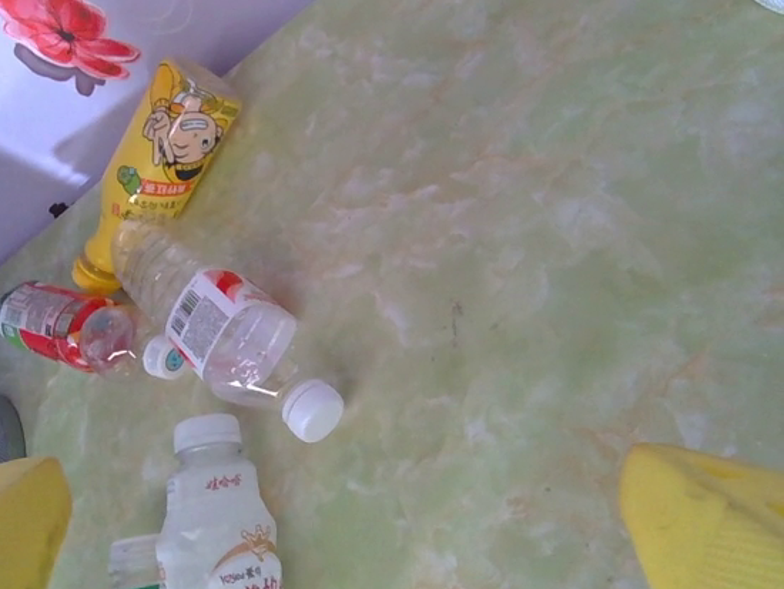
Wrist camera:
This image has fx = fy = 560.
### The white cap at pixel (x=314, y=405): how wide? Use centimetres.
The white cap at pixel (x=314, y=405): about 3.1 cm.

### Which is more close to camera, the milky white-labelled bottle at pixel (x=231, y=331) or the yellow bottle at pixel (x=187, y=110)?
Should be the milky white-labelled bottle.

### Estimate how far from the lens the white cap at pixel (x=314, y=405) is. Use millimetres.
About 296 mm.

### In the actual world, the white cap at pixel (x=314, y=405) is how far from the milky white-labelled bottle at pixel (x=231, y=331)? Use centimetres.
6.6 cm or so.

